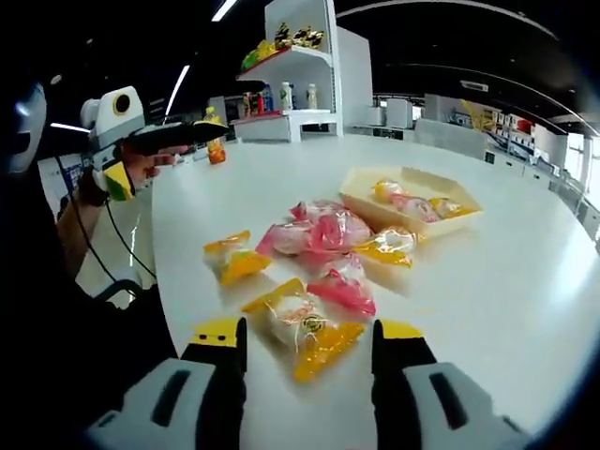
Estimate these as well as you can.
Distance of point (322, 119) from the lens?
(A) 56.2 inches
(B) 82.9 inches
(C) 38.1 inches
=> (C)
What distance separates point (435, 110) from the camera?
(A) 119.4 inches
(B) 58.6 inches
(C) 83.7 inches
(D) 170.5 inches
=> (D)
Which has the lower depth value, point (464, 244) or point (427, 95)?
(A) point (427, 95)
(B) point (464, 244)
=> (B)
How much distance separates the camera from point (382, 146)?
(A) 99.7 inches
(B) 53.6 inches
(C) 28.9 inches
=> (C)
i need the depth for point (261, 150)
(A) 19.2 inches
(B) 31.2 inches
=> (B)
